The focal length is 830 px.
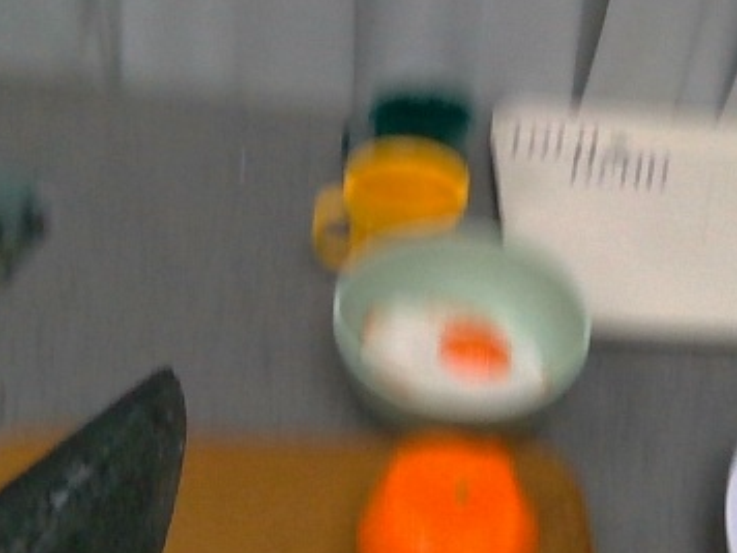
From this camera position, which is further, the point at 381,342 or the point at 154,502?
the point at 381,342

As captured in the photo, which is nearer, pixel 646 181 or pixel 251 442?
pixel 251 442

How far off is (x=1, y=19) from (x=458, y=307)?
48.9 cm

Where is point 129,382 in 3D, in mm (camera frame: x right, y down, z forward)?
(-128, 56, 462)

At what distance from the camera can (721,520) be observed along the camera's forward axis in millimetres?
399

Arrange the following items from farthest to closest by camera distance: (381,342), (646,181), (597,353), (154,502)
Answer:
(646,181) > (597,353) > (381,342) > (154,502)

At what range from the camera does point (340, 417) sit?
1.450ft

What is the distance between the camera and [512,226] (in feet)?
1.90

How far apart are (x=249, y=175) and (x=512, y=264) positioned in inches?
9.41

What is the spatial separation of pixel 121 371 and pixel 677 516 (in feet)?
0.99

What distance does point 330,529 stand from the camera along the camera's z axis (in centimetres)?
37.8

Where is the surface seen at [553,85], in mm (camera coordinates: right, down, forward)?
(156, -160, 678)

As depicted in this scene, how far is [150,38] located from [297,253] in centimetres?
27.6

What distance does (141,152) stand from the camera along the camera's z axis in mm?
648

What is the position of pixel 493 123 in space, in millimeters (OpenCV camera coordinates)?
(104, -127, 674)

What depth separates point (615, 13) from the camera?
626 millimetres

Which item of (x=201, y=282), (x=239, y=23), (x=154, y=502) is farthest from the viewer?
(x=239, y=23)

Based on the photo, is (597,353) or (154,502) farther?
(597,353)

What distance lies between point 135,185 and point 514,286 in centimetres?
29.6

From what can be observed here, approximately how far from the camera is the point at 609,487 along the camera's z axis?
1.353ft

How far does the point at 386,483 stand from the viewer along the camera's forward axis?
33.7 cm

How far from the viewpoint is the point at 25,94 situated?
71.8 cm

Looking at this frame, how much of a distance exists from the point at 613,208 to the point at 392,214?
0.676 ft
